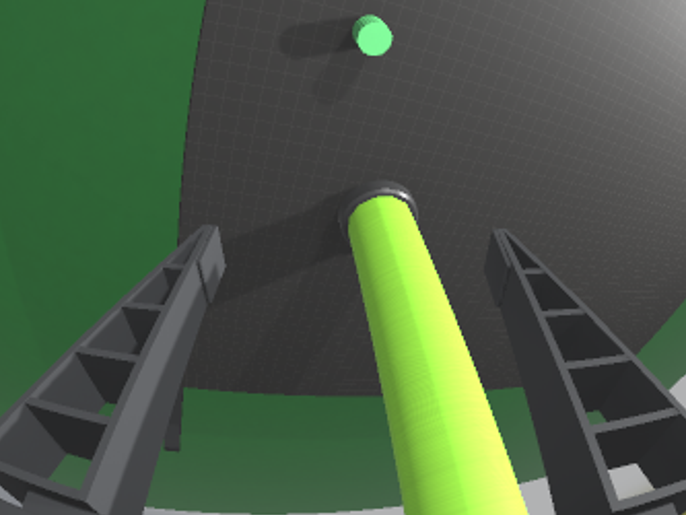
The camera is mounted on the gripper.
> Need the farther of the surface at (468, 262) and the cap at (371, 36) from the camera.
the surface at (468, 262)
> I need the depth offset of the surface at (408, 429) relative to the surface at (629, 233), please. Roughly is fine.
about -34 centimetres
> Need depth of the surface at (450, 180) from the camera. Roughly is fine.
about 50 centimetres
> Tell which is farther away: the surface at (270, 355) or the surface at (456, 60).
the surface at (270, 355)
